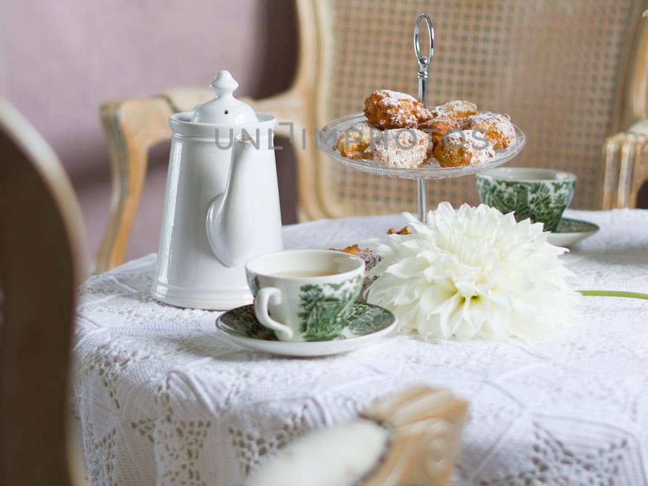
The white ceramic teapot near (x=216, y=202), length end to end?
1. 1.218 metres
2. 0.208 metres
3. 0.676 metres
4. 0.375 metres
2
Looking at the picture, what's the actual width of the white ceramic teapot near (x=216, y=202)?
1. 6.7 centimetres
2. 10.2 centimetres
2
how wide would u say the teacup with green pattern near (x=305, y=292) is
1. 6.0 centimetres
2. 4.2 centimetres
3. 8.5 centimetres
3
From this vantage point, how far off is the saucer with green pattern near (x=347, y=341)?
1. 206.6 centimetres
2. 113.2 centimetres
2
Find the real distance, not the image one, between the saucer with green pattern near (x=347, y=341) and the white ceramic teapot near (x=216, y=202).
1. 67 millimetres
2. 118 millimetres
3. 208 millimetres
3
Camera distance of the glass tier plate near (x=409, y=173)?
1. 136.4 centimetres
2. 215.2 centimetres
1
